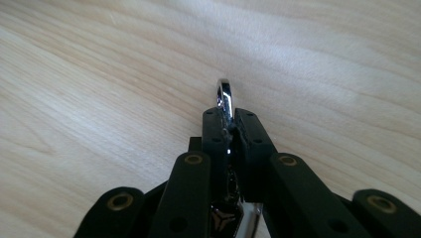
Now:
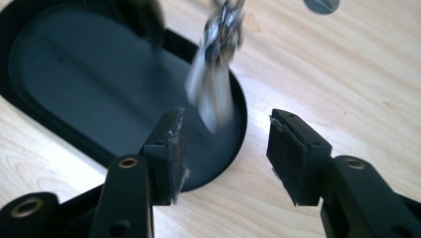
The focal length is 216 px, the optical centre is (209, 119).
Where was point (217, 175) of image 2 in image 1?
out of view
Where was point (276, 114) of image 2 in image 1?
on the gripper
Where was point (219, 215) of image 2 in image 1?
[126, 31]
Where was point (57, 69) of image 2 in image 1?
out of view
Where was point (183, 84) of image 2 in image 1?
out of view
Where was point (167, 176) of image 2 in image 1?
on the gripper
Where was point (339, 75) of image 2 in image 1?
out of view
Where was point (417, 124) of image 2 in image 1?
out of view
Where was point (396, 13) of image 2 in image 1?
out of view
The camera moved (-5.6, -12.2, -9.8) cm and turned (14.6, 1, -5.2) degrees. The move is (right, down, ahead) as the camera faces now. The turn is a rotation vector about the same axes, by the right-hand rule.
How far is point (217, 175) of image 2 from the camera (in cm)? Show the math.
Same point in image 1: out of view, so can't triangulate
Depth ≈ 22.6 cm
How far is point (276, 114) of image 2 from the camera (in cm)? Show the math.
Same point in image 1: it moves with the camera, so can't triangulate
Depth ≈ 10.0 cm
